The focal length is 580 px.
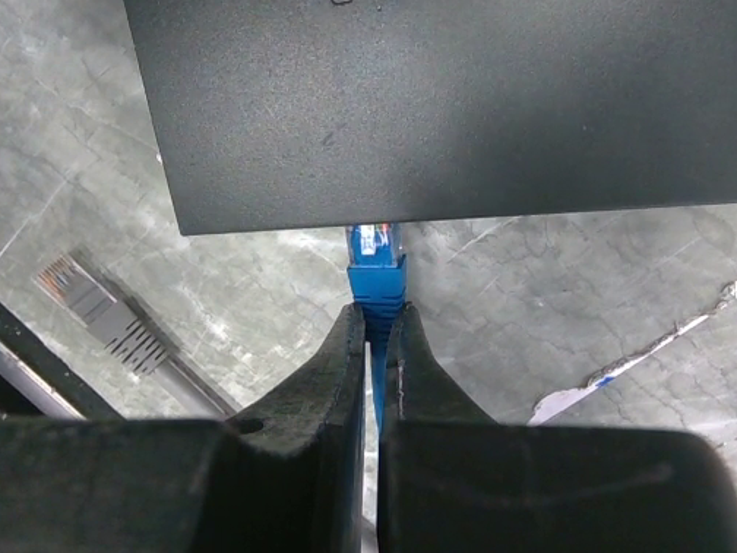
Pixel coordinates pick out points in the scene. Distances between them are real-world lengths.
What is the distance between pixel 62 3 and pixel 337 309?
0.106 meters

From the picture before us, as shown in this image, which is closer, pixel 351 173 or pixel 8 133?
pixel 351 173

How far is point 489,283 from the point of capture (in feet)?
0.486

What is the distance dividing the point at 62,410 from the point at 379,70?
176mm

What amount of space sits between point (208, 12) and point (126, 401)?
0.132 metres

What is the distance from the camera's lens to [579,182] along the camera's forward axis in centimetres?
11.2

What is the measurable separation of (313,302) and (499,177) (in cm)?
6.9

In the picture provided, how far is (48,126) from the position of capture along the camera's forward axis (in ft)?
0.531

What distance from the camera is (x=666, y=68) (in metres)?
0.099

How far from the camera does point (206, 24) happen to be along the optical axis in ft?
0.379

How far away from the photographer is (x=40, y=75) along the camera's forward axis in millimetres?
157

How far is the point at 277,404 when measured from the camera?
8.6 cm

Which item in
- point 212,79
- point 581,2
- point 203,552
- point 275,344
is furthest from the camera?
point 275,344

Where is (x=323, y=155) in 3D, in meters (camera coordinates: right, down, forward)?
(-0.009, -0.026, 0.122)

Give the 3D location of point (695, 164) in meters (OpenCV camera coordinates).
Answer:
(0.062, -0.021, 0.105)

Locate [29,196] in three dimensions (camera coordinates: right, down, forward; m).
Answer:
(-0.099, -0.024, 0.173)

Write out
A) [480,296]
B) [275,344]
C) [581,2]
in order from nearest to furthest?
1. [581,2]
2. [480,296]
3. [275,344]

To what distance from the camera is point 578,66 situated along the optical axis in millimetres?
103

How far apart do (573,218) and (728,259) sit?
38 mm

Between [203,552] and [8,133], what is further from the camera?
[8,133]

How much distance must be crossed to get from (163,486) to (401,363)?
0.071 metres

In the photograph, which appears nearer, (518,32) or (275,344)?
(518,32)

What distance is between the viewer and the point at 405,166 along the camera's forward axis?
120mm
